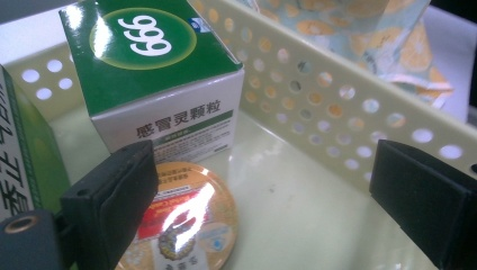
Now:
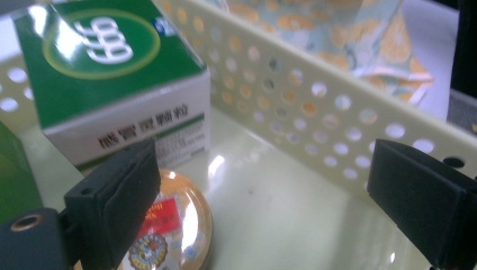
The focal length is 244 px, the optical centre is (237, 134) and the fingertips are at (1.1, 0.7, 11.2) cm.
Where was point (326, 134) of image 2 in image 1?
[350, 136]
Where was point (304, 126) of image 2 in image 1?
[328, 128]
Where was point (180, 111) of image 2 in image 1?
[212, 106]
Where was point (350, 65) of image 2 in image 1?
[371, 71]
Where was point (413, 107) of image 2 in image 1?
[437, 110]
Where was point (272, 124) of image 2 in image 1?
[295, 125]
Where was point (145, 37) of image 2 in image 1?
[183, 33]
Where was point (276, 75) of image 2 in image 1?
[304, 77]
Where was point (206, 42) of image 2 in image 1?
[235, 42]
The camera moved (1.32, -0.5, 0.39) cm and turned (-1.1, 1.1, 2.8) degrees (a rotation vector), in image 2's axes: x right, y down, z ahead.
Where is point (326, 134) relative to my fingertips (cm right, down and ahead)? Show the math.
In image 1: (350, 136)
Lens distortion: small
With the camera's turn undone = (350, 136) rotated by (1.1, -1.1, -2.8) degrees = (344, 126)
Shift in x = 344 - 326 = 18 px
Pixels from centre = 344 - 237 = 107 px
Depth = (focal length * move right - pixels from centre * move ahead) / shift = (244 * 1.32 - 107 * 0.39) / 18 = (322.08 - 41.73) / 18 = 280.35 / 18 = 15.6 cm
Right of the camera = (x - centre x) * depth / focal length = (326 - 237) * 15.6 / 244 = 5.7 cm
Down from the camera = (y - centre y) * depth / focal length = (134 - 134) * 15.6 / 244 = 0.0 cm
From the fingertips = (right, down, depth) - fingertips = (5.7, 0.0, 15.6) - (1.1, 0.7, 11.2) = (4.6, -0.7, 4.4) cm
Would closing now pinch that exact spot? no
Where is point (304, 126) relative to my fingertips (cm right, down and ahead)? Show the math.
In image 1: (328, 128)
Lens distortion: small
With the camera's turn undone = (328, 128) rotated by (1.1, -1.1, -2.8) degrees = (322, 119)
Shift in x = 322 - 304 = 18 px
Pixels from centre = 322 - 237 = 85 px
Depth = (focal length * move right - pixels from centre * move ahead) / shift = (244 * 1.32 - 85 * 0.39) / 18 = (322.08 - 33.15) / 18 = 288.93 / 18 = 16.1 cm
Right of the camera = (x - centre x) * depth / focal length = (304 - 237) * 16.1 / 244 = 4.4 cm
Down from the camera = (y - centre y) * depth / focal length = (126 - 134) * 16.1 / 244 = -0.5 cm
From the fingertips = (right, down, depth) - fingertips = (4.4, -0.5, 16.1) - (1.1, 0.7, 11.2) = (3.3, -1.2, 4.9) cm
Would closing now pinch that exact spot? no
